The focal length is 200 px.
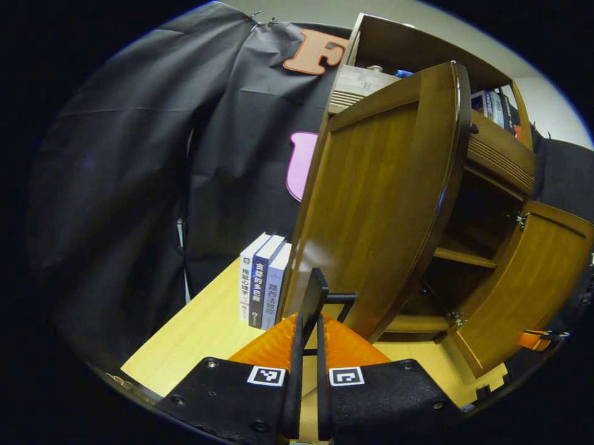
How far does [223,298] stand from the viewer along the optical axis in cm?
57.4

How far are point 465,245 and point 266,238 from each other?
2.009 ft

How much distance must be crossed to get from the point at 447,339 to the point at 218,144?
1088 mm

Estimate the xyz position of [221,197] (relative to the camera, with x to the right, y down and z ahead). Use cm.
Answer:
(-25.6, -9.5, 62.9)

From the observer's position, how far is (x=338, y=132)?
0.917 feet

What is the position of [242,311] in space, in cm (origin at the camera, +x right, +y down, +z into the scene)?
(-15.8, 28.2, 49.5)

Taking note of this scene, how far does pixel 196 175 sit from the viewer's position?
545 millimetres

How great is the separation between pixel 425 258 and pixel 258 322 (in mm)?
528

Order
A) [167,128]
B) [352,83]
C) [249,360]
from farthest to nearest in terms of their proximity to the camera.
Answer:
1. [167,128]
2. [352,83]
3. [249,360]

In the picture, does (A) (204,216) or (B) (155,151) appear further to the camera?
(A) (204,216)

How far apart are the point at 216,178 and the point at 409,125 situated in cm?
59.1

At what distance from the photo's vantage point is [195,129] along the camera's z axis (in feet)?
1.54

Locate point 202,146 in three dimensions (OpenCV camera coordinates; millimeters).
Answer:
(-295, -263, 516)

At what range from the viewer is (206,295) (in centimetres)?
56.6

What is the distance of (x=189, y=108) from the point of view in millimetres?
401

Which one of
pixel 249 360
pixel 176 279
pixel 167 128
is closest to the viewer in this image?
pixel 249 360

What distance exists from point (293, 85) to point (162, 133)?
0.51m

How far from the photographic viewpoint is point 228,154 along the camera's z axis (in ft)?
1.91

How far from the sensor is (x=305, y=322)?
12.1 cm

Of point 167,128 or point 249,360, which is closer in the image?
point 249,360

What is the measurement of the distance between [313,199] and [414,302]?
1.961 feet

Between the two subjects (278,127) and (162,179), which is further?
(278,127)

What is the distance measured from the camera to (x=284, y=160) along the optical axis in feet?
2.34
